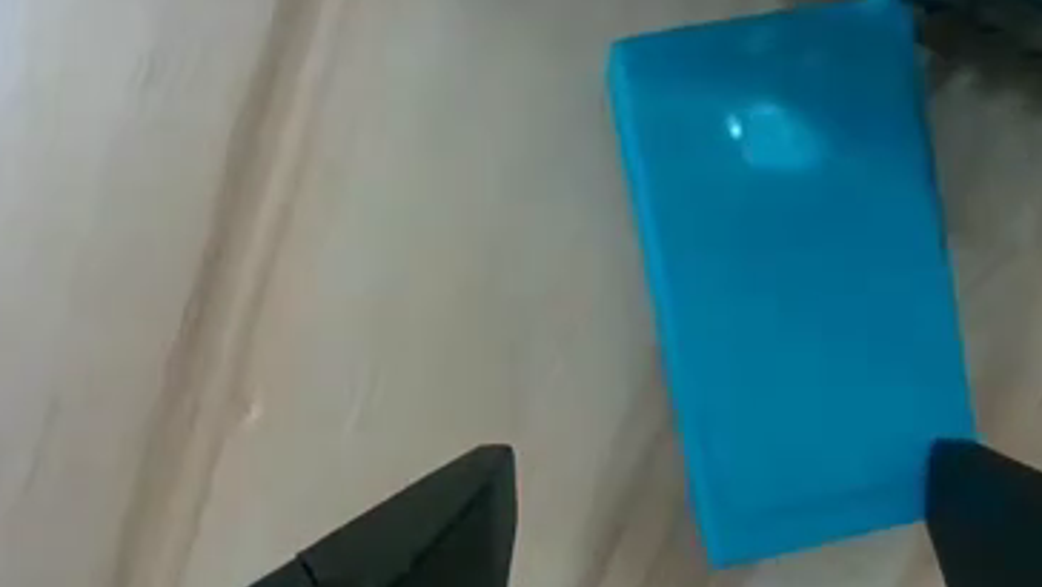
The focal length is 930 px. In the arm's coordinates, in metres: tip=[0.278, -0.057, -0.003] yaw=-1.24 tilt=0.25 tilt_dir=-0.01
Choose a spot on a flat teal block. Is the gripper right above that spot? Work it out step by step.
Flat teal block: at (791, 319)
Spot straight below the gripper: (732, 476)
Error right in the picture ≈ 0.006 m
Error up in the picture ≈ 0.019 m
Picture right, in the arm's axes = (cos(yaw), sin(yaw)) = (cos(-1.24), sin(-1.24)) = (0.325, -0.946)
Picture up, in the arm's axes = (-sin(yaw), cos(yaw)) = (0.946, 0.325)
Move = error right * picture right + error up * picture up = 0.006 * (0.325, -0.946) + 0.019 * (0.946, 0.325) = (0.020, 0.000) m
New position = tip + move = (0.278, -0.057) + (0.020, 0.000) = (0.298, -0.057) m
Length of the move = sqrt(0.020^2 + 0.000^2) = 0.02000 m
Lined up (within 0.02 m)? 0.02000 >= 0.02, so no
